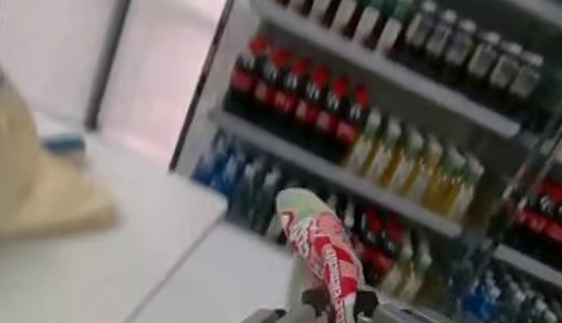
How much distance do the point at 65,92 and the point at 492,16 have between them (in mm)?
1902

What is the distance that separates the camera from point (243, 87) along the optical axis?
1382mm

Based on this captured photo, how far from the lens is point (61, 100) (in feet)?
7.22

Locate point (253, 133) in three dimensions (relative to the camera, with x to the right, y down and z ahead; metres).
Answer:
(-0.080, -0.083, 1.368)

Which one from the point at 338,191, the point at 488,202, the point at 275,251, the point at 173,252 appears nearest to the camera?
the point at 173,252

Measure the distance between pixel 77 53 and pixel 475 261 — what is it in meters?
1.93

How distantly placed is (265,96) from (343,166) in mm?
328

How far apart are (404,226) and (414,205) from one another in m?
0.23

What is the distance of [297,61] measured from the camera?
1456mm

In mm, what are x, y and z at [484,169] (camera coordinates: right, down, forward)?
(663, 25, 1366)

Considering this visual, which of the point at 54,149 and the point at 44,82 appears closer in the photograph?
the point at 54,149

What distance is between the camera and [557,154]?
1.24 metres

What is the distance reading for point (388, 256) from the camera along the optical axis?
141.5cm

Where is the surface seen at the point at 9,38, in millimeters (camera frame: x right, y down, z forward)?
(-1262, -568, 2167)

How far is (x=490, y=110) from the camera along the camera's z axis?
4.316 feet

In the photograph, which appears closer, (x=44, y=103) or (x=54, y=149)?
(x=54, y=149)

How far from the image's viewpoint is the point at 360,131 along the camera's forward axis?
1362 millimetres

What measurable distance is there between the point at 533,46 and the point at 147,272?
1.46 m

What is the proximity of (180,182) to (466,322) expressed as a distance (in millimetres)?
1192

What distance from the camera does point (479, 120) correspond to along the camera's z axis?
50.77 inches

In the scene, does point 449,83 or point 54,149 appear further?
point 449,83

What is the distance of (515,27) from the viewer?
1.45m

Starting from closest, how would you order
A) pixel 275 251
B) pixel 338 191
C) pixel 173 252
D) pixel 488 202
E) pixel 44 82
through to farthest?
pixel 173 252, pixel 275 251, pixel 488 202, pixel 338 191, pixel 44 82
